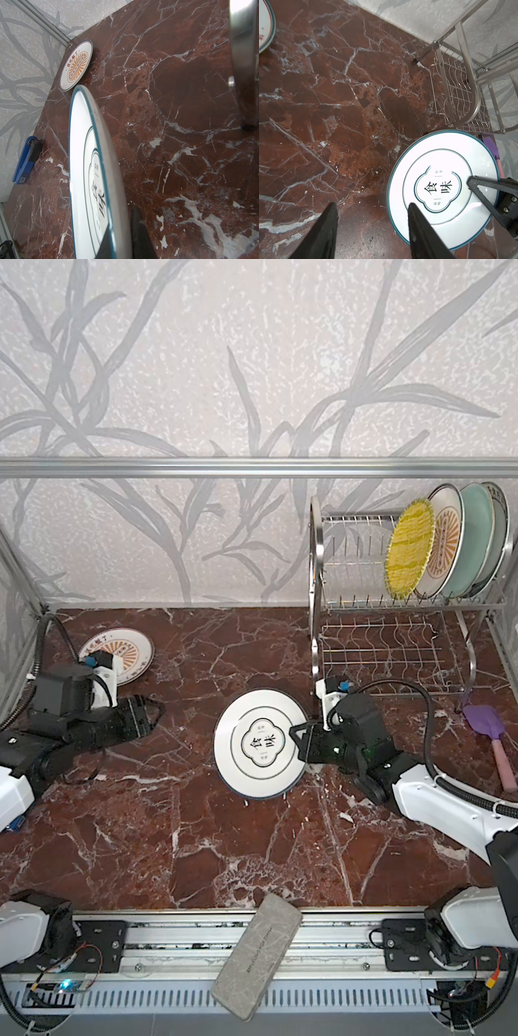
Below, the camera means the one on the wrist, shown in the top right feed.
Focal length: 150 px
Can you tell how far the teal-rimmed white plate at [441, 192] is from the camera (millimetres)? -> Roughly 270 millimetres from the viewpoint.
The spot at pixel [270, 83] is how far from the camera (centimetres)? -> Close to 22.9 centimetres.
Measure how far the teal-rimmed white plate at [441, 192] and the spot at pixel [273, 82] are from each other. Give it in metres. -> They're about 0.346 metres apart.
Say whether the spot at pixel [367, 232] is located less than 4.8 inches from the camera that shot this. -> No
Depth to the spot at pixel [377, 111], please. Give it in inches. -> Looks like 13.8 inches.
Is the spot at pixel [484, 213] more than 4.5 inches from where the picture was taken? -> Yes
